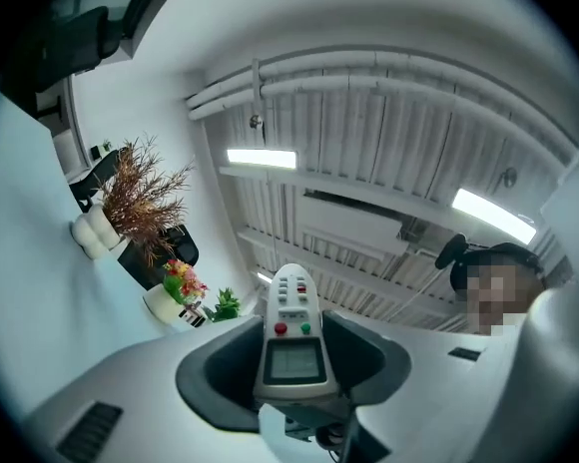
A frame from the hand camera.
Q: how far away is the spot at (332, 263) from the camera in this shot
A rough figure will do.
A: Somewhere near 11ft.
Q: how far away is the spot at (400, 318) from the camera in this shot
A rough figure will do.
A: Somewhere near 11ft.
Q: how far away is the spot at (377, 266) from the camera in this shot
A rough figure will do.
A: Somewhere near 10ft.
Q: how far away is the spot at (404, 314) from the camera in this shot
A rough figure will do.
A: Somewhere near 11ft.
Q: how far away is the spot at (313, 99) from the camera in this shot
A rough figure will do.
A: Somewhere near 6ft.
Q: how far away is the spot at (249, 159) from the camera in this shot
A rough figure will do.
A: Somewhere near 7ft.
